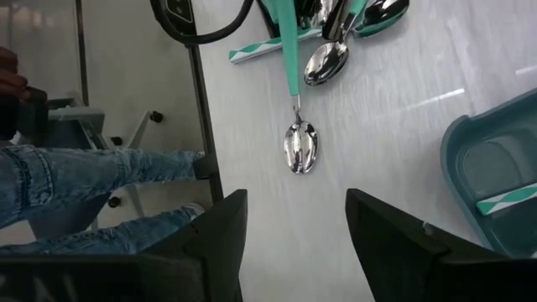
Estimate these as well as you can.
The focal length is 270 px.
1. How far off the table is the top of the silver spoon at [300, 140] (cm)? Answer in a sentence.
The top of the silver spoon at [300, 140] is 1.6 centimetres above the table.
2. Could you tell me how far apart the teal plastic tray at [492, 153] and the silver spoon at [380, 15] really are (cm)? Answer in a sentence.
The distance separating the teal plastic tray at [492, 153] and the silver spoon at [380, 15] is roughly 15.5 centimetres.
